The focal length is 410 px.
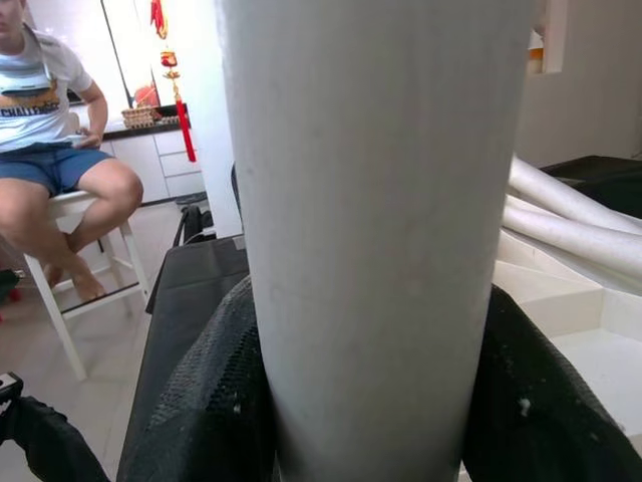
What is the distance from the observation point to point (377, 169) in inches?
1.96

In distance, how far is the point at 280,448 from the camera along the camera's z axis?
0.211 ft

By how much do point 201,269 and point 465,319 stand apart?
0.46 meters

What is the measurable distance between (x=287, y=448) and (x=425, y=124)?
5.1cm

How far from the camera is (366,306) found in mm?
51

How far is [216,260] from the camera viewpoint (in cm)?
50.9

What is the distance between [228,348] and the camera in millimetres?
60

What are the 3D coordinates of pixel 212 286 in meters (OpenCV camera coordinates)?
(-0.120, 0.051, 0.443)

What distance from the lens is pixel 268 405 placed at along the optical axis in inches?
2.40

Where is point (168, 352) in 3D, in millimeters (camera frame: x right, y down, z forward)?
(-127, 93, 335)

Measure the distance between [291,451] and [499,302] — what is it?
0.136 ft

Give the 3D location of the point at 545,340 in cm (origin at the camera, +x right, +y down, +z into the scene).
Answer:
(3.4, 1.5, 6.2)

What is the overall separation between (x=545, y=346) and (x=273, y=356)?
4.0cm

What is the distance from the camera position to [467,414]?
6.3cm

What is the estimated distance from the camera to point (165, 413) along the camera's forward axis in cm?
5.5

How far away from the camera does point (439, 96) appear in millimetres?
48

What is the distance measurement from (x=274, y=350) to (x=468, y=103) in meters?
0.04

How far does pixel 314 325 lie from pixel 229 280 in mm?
418
